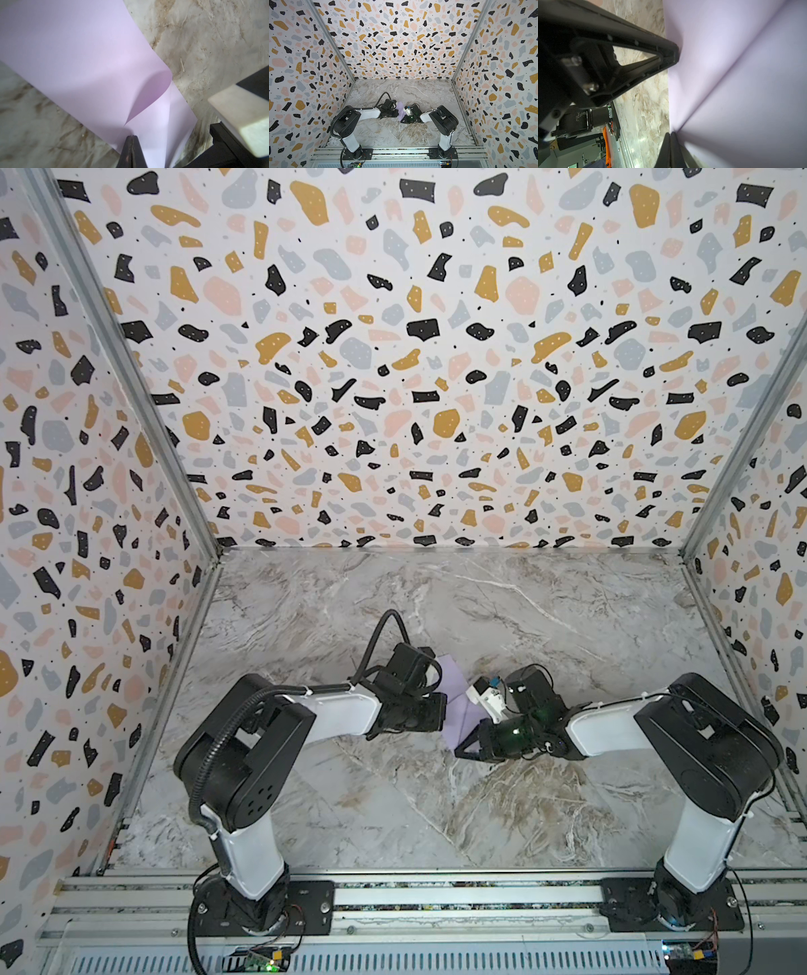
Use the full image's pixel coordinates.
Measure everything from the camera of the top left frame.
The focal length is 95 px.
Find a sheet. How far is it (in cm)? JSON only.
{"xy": [73, 58], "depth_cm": 7.2}
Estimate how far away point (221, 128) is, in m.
0.116
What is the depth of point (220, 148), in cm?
10.2
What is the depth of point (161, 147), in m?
0.113
